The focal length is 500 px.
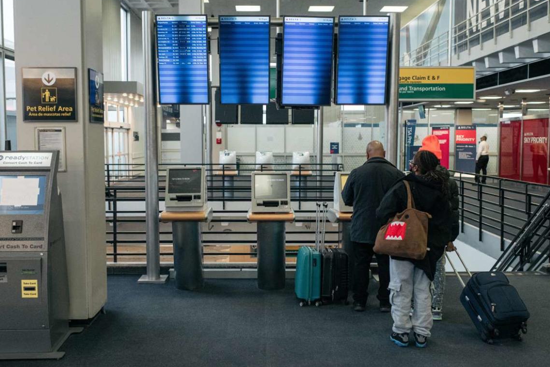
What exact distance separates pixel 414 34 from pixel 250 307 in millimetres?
15806

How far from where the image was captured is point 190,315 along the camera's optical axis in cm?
437

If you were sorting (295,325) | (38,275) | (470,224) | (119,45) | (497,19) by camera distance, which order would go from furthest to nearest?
(119,45) → (497,19) → (470,224) → (295,325) → (38,275)

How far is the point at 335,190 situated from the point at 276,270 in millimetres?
1100

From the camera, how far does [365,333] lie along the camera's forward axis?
3975mm

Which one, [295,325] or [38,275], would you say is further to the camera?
[295,325]

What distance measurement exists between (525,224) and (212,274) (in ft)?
14.0

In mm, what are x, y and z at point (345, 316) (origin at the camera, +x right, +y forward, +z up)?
(626, 4378, -1175)

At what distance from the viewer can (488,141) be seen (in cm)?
1901

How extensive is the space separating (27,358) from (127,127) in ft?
56.3

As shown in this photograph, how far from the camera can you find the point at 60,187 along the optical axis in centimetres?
393

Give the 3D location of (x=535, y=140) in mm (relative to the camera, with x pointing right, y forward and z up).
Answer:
(7409, 14222, 1223)

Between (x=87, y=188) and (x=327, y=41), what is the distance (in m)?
2.89

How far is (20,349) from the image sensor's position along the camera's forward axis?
3489 mm

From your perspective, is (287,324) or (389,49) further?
(389,49)

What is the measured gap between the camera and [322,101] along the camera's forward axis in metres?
5.35

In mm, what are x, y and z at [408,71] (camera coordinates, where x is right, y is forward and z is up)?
(2016, 7513, 1682)

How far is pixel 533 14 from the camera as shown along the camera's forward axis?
9.50 meters

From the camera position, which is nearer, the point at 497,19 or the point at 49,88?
the point at 49,88

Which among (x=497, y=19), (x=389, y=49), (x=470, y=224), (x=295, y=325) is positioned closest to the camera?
(x=295, y=325)

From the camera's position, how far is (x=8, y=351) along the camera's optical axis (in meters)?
3.48

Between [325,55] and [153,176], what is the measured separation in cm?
227

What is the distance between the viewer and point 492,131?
62.2 ft
